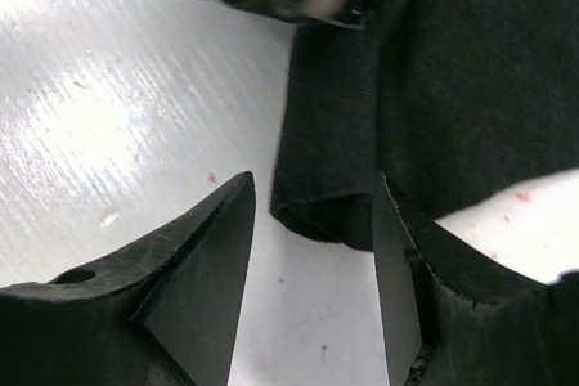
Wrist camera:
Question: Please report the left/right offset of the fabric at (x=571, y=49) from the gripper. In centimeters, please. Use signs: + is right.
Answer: 9.8

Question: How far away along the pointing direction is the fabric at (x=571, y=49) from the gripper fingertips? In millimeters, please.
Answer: 65

